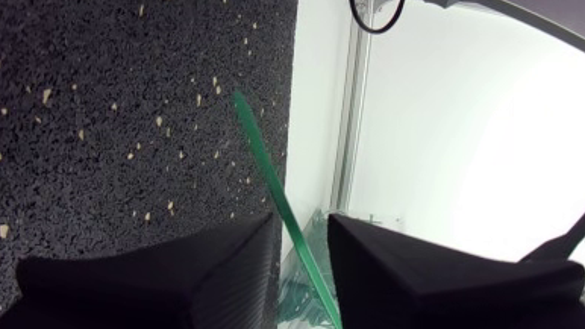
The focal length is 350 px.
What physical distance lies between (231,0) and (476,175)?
2.254ft

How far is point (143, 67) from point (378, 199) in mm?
733

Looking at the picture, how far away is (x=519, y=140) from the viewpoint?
0.64 meters

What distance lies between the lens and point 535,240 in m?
0.71

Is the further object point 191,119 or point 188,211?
point 188,211

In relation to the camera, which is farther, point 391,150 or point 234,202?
point 391,150

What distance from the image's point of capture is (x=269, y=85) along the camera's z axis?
0.31 m

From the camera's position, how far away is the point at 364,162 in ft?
2.60

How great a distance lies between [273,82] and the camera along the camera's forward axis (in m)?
0.32

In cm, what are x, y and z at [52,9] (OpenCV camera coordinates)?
(-9.4, -5.6, 9.9)

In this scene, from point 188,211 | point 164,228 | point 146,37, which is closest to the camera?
point 146,37

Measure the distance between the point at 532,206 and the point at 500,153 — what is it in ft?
0.57

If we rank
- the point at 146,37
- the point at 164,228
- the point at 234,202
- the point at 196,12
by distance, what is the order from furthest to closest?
the point at 234,202, the point at 164,228, the point at 196,12, the point at 146,37

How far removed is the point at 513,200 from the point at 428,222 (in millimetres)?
219

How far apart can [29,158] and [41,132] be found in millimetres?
12

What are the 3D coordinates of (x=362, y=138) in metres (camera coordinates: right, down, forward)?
(0.160, -0.057, 0.770)

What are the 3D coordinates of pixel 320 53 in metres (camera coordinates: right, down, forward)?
(0.041, -0.163, 0.488)

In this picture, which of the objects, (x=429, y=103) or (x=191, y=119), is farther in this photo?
(x=429, y=103)

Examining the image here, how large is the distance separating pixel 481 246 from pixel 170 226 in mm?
808

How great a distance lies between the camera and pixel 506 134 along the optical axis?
2.112 ft

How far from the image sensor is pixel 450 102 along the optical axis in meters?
0.67

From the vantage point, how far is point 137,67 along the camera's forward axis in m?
0.15

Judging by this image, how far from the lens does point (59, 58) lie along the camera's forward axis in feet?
0.36
